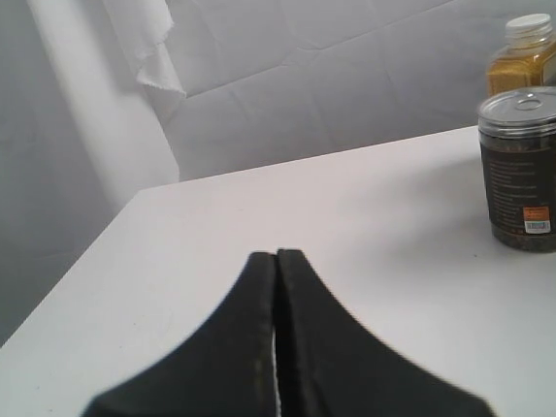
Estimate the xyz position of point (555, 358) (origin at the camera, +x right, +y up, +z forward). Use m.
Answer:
(0.181, -0.097, 0.325)

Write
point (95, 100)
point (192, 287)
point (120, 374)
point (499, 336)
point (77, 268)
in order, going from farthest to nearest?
point (95, 100)
point (77, 268)
point (192, 287)
point (120, 374)
point (499, 336)

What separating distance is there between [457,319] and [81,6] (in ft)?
2.166

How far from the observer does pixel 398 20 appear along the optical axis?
0.709 m

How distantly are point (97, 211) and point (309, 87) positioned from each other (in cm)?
43.7

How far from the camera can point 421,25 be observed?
0.709m

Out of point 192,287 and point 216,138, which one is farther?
point 216,138

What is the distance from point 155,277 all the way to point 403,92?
492mm

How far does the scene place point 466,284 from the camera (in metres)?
0.397

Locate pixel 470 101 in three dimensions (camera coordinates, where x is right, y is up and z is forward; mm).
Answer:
(307, 172, 764)

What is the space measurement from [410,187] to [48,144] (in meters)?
0.609

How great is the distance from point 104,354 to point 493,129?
391 mm

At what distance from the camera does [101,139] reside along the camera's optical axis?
776 mm

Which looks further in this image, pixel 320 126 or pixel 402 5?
pixel 320 126

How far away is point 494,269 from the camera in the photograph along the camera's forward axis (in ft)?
1.321

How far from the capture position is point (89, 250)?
2.136ft

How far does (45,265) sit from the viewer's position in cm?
95.3

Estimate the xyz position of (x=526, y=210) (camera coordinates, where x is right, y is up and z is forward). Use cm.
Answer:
(19.6, -0.1, 38.4)

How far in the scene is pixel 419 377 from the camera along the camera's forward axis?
0.219 ft

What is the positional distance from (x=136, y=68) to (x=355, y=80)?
0.355 meters

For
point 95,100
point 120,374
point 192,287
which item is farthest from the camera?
point 95,100

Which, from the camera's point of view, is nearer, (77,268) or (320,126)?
(77,268)

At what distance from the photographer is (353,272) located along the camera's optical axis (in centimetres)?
44.7
